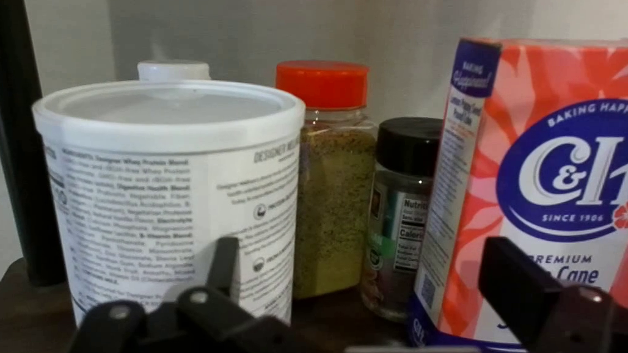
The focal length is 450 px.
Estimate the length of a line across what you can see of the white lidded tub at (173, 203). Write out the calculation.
Real span ≈ 9.0 cm
Edges: (52, 195), (297, 191)
Span in the image = √((297 − 52)² + (195 − 191)²) = 245 px
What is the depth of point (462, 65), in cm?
19.3
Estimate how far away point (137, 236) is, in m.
0.150
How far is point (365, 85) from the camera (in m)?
0.261
